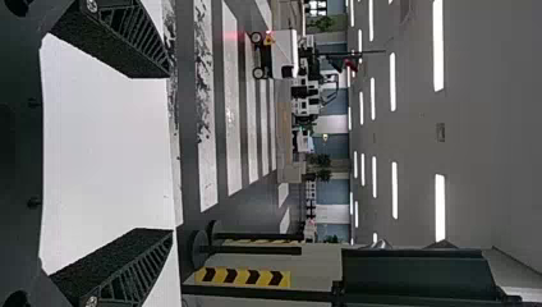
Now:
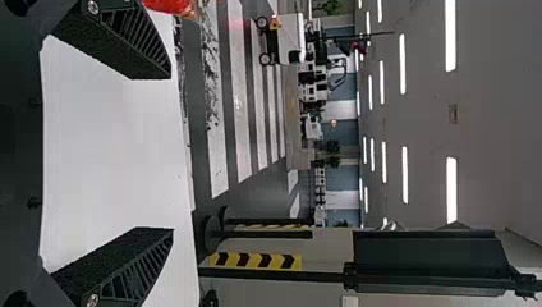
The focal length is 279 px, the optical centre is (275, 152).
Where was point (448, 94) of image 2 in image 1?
[436, 112]
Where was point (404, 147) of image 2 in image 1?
[394, 163]
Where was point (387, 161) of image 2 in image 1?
[378, 176]
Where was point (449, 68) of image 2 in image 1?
[437, 88]
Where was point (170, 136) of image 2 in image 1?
[158, 155]
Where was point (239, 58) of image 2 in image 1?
[233, 71]
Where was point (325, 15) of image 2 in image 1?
[318, 32]
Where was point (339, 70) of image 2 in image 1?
[331, 86]
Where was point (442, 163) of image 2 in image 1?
[431, 180]
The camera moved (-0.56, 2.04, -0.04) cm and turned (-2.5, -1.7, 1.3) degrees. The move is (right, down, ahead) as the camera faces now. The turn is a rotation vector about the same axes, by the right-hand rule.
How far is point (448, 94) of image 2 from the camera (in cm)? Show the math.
Match in image 1: (436, 112)
Lens distortion: small
Corrected for the turn = (436, 112) rotated by (2.5, 1.7, -1.3) degrees = (447, 95)
Disparity in x = 447 - 448 = -1 px, too small to triangulate
Depth: about 382.4 cm
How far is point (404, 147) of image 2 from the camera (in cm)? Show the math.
Match in image 1: (394, 163)
Lens distortion: small
Corrected for the turn = (394, 163) rotated by (2.5, 1.7, -1.3) degrees = (404, 148)
Disparity in y = 148 - 147 = 1 px, too small to triangulate
Depth: about 612.1 cm
